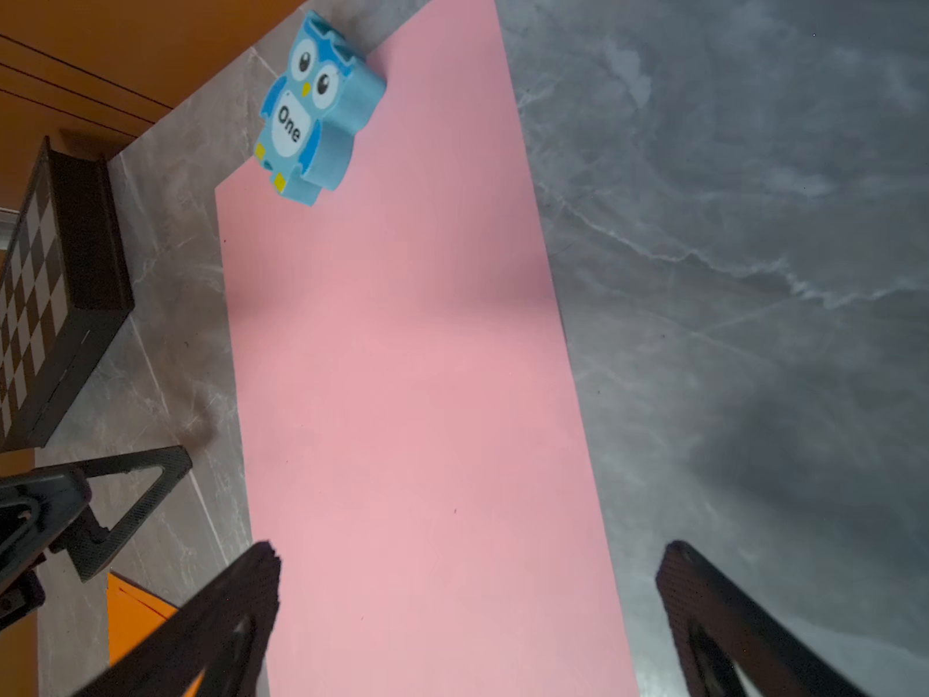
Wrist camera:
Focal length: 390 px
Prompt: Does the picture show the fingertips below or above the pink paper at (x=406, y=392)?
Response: The fingertips appear below the pink paper at (x=406, y=392) in the picture.

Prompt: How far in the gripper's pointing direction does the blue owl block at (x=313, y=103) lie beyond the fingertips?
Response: Looks like 5.7 in.

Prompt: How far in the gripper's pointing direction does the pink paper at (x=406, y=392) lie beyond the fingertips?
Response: Looks like 3.3 in.

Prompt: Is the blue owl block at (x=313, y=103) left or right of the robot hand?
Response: That's left.

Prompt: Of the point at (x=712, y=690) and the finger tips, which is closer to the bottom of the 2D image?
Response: The point at (x=712, y=690) is closer to the bottom edge than the finger tips.

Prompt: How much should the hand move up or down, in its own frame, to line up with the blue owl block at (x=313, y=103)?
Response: The gripper should go 3.9 in up.

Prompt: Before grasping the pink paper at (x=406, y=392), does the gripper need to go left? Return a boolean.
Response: True

